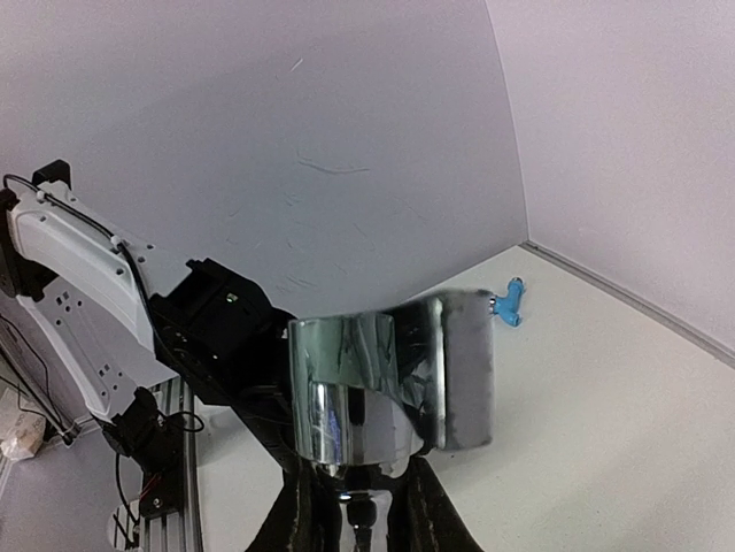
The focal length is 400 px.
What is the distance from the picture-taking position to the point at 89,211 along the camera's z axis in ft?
0.92

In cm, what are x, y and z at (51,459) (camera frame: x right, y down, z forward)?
(-61.8, 36.6, 56.7)

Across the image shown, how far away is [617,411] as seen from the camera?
1.284 ft

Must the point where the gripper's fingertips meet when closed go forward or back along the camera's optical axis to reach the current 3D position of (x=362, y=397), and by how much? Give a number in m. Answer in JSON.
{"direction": "back", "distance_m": 0.023}

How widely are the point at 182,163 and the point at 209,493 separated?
0.48 metres

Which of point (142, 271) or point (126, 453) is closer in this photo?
point (142, 271)

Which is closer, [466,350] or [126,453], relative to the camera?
[466,350]

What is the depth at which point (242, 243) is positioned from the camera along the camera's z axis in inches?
24.44

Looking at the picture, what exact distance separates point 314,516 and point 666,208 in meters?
0.60

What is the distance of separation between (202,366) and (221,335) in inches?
0.94

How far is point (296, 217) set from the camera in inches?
25.01

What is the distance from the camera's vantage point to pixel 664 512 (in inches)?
10.42

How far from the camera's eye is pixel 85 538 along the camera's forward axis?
1.322ft

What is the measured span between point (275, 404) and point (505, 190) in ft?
2.15

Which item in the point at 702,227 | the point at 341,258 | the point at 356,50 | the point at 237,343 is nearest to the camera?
the point at 237,343

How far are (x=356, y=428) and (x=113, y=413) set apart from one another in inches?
19.28

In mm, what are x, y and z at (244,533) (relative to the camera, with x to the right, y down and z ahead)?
(-140, 310, 398)

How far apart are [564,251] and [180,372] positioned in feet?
2.35

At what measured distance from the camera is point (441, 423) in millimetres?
71

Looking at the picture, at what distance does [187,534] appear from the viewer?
39.8cm

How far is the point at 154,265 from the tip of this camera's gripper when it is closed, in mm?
237

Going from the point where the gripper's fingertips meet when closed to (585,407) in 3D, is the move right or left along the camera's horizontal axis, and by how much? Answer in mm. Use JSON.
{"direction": "right", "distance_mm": 276}

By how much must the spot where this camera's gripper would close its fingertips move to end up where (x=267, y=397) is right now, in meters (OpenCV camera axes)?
(-0.067, 0.033, 0.168)

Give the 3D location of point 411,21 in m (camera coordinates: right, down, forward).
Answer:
(0.087, -0.427, 0.566)

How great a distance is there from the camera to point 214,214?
589 mm

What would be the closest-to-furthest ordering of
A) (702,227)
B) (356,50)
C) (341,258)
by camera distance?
(702,227), (356,50), (341,258)

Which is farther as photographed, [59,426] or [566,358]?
[59,426]
